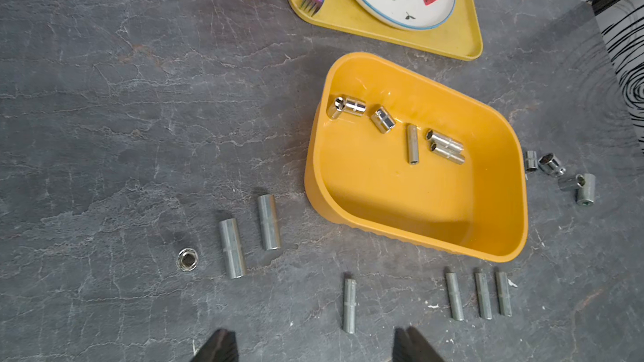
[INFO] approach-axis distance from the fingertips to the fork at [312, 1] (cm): 35.1
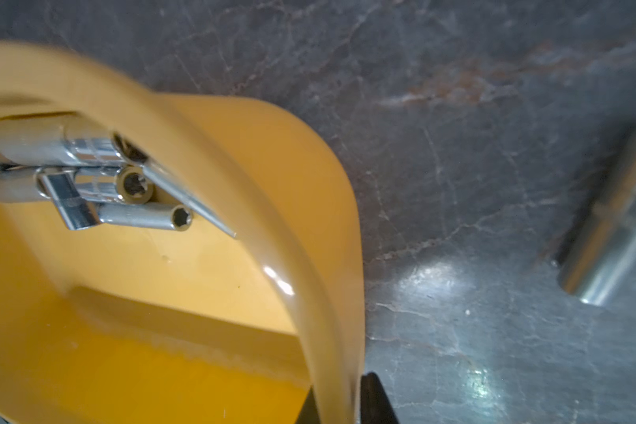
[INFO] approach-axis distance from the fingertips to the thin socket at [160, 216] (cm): 4.6
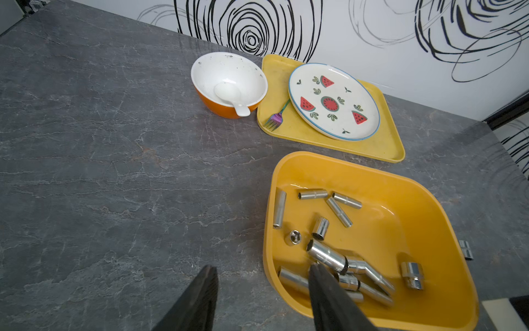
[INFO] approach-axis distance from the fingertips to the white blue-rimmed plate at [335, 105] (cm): 34.5
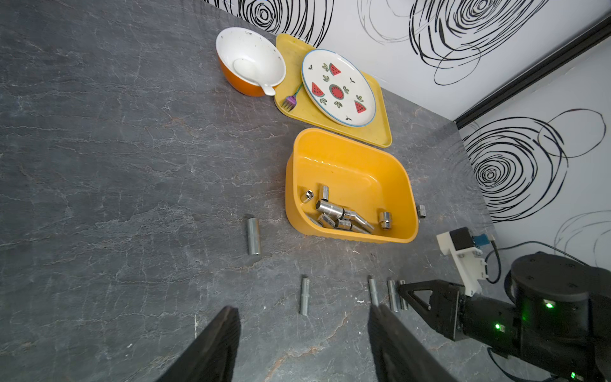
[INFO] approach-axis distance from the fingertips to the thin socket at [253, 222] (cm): 19.1
